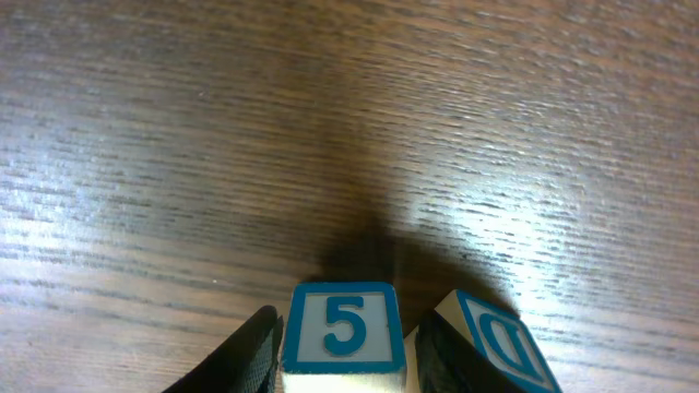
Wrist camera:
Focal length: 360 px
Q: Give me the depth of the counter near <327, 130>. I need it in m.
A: 0.083 meters
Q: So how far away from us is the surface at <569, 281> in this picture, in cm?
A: 10.7 centimeters
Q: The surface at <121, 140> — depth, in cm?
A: 8.4 centimeters
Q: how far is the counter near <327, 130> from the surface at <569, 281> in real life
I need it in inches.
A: 3.4 inches
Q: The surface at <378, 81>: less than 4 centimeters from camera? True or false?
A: false
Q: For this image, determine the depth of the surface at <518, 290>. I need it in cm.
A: 10.9 centimeters
